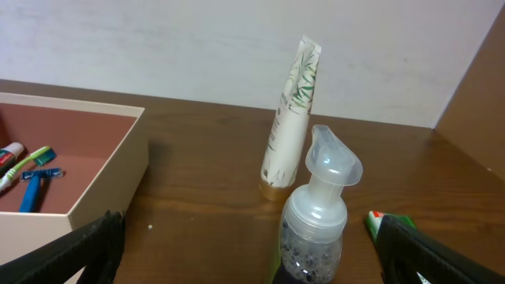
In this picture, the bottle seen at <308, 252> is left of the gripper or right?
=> Right
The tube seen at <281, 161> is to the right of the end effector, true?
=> Yes
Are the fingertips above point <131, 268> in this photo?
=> Yes
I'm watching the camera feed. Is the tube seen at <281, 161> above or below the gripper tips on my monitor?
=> Above
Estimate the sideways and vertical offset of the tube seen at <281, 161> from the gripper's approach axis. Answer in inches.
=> Right: 1.5 in and down: 3.4 in
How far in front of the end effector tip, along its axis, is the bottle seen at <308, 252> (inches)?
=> 2.0 in
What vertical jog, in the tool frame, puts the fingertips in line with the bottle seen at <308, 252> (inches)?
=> Down: 2.5 in
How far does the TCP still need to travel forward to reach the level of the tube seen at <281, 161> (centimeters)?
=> 21.0 cm
